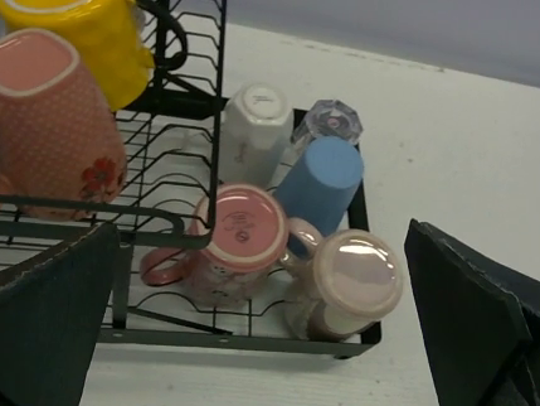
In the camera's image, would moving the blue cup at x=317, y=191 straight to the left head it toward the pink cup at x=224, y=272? yes
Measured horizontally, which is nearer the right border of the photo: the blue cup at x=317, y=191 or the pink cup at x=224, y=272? the blue cup
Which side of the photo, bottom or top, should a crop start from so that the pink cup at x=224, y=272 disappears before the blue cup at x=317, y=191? bottom
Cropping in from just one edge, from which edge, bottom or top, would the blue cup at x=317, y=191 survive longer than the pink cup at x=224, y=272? bottom
